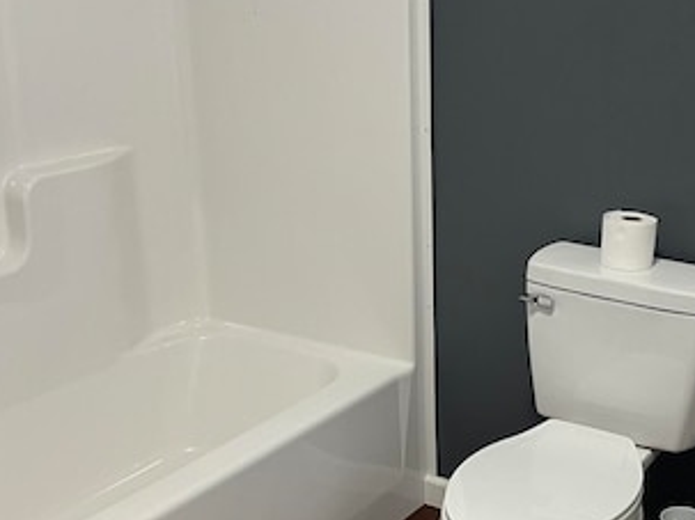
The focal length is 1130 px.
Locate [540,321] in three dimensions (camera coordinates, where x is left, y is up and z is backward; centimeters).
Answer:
(-39, -12, -226)

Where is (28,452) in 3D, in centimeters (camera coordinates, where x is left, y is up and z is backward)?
(72, -44, -262)

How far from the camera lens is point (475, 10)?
7.77 feet

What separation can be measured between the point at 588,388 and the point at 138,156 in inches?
49.5

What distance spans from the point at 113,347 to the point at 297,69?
2.70 feet

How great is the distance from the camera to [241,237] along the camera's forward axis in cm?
290

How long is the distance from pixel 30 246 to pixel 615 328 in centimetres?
131

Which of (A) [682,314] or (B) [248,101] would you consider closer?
(A) [682,314]

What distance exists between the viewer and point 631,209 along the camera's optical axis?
228cm

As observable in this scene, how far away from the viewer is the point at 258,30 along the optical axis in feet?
8.84

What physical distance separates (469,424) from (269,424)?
0.55 m

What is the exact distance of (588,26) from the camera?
223 centimetres

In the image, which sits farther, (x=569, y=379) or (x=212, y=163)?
(x=212, y=163)

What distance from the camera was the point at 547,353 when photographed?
7.44ft

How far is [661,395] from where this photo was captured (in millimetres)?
2128

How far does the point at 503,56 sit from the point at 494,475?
0.87 metres

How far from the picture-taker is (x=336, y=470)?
2.49 meters

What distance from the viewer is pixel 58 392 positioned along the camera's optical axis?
8.87 feet

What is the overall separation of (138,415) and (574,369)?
45.3 inches

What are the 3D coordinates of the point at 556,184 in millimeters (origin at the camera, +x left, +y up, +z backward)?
(-440, 159, -2366)

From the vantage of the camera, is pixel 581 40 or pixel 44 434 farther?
pixel 44 434
